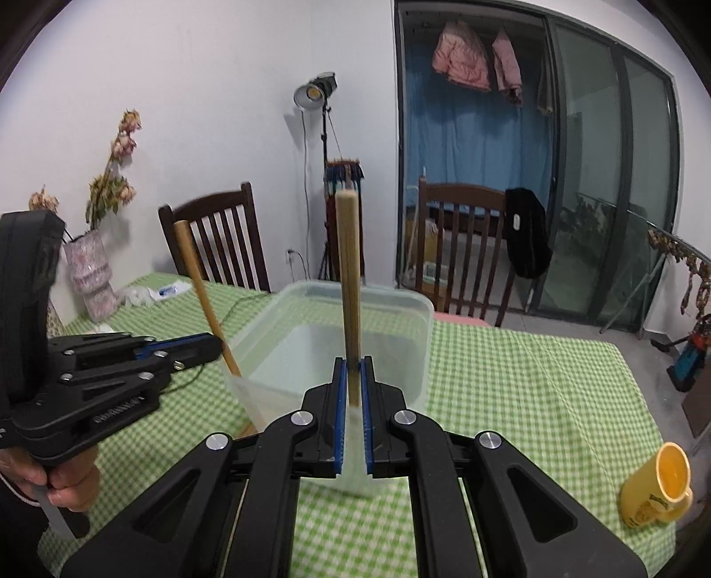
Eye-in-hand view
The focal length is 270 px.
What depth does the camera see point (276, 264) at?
62.1 inches
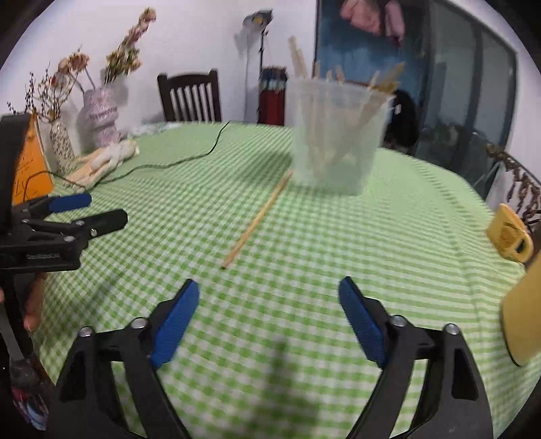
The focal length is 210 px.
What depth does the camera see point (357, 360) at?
5.3 inches
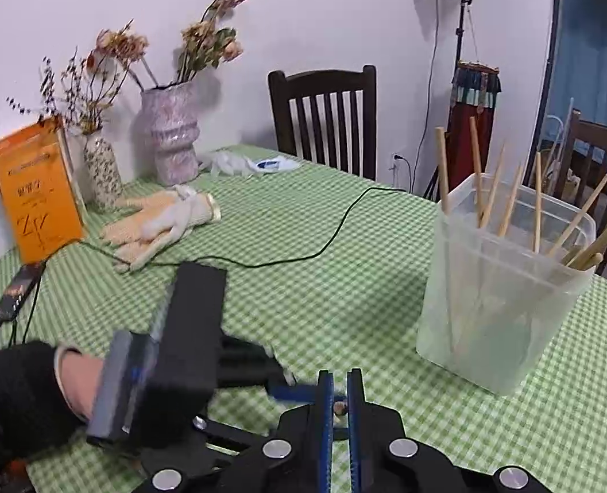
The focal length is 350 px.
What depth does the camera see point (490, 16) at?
50.9 inches
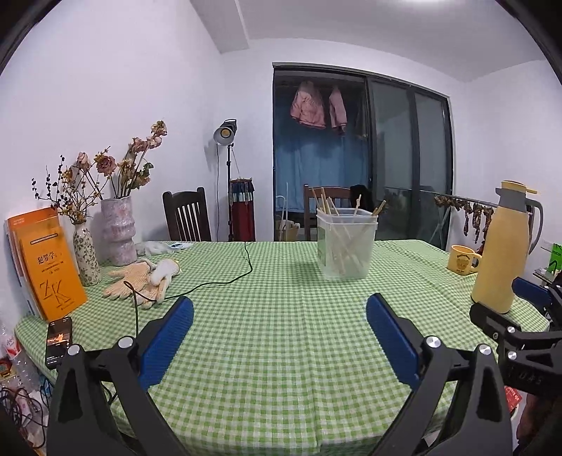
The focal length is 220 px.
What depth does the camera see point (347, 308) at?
16.8 inches
